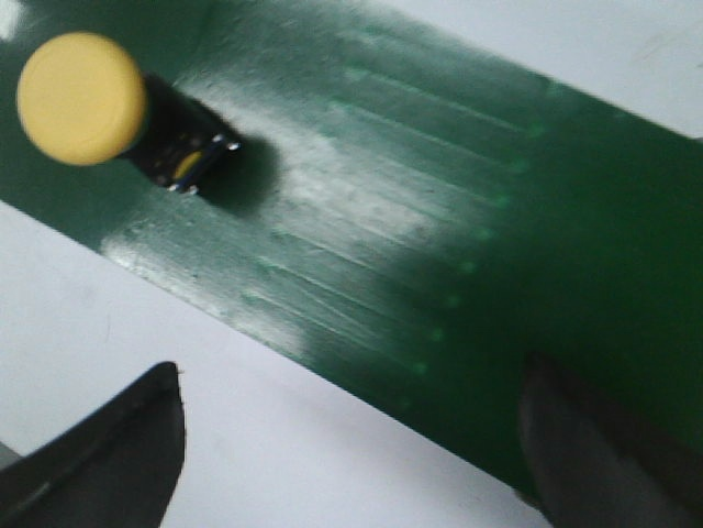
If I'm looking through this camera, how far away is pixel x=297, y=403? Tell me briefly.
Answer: Pixel x=297, y=403 sits about 0.294 m away.
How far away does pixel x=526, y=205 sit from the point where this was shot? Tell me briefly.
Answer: Looks like 0.209 m.
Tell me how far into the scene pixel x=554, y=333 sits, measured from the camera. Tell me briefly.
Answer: I'd say 0.208 m.
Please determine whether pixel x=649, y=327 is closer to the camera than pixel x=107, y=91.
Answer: No.
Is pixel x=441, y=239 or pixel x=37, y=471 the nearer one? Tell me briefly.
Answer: Looks like pixel x=37, y=471.
